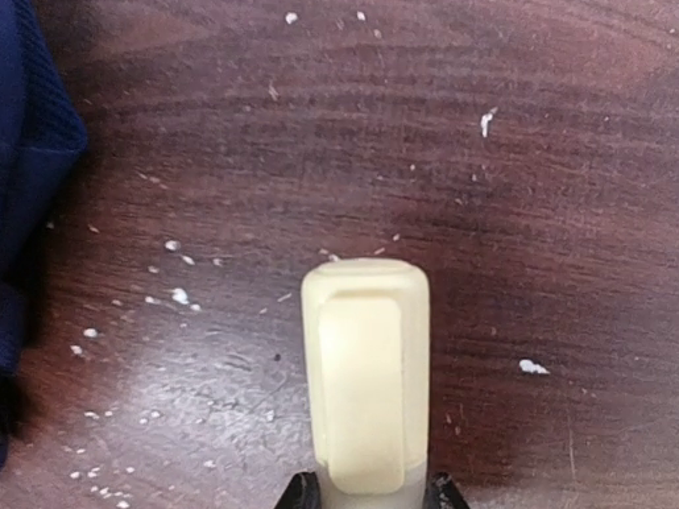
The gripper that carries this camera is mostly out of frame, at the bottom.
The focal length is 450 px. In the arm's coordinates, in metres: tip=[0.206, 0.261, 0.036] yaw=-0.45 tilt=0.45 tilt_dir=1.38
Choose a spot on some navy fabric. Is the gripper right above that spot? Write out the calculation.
Navy fabric: pixel (11, 133)
Where the gripper would land: (372, 492)
Offset right in the image ≈ -0.102 m
Offset up in the image ≈ 0.091 m
Image right, in the arm's axes = (cos(yaw), sin(yaw)) = (cos(-0.45), sin(-0.45)) = (0.900, -0.435)
Image up, in the arm's axes = (-sin(yaw), cos(yaw)) = (0.435, 0.900)
Move = offset right × image right + offset up × image up = -0.102 × (0.900, -0.435) + 0.091 × (0.435, 0.900) = (-0.052, 0.126) m
New position = tip + move = (0.206, 0.261) + (-0.052, 0.126) = (0.154, 0.387) m
Distance to move = √((-0.052)² + 0.126²) = 0.136 m
Lined up (within 0.02 m)? 0.136 ≥ 0.02, so no
